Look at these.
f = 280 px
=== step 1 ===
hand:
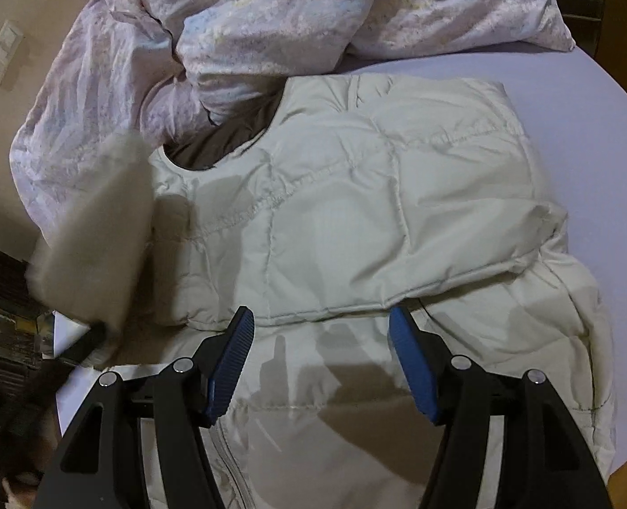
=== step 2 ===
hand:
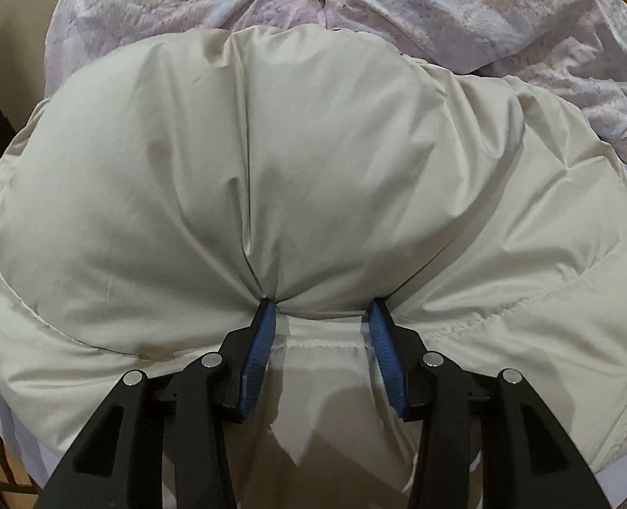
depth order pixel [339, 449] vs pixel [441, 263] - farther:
Pixel [441, 263]
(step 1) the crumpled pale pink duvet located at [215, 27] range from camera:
9.2 in
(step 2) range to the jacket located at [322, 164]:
3.6 in
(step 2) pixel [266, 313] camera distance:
4.3 in
